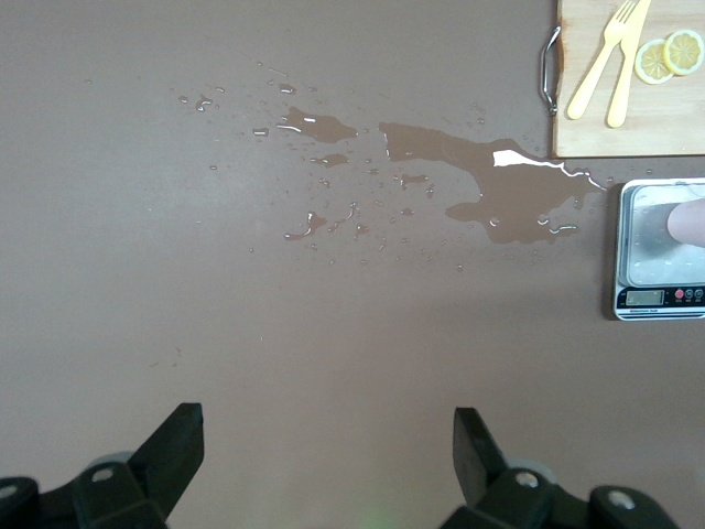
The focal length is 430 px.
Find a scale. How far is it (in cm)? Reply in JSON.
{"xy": [650, 248], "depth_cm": 59.1}
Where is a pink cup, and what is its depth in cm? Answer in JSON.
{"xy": [689, 220], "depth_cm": 54.5}
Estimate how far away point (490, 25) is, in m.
0.58
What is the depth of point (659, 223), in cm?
58.5
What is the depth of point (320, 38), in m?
0.58
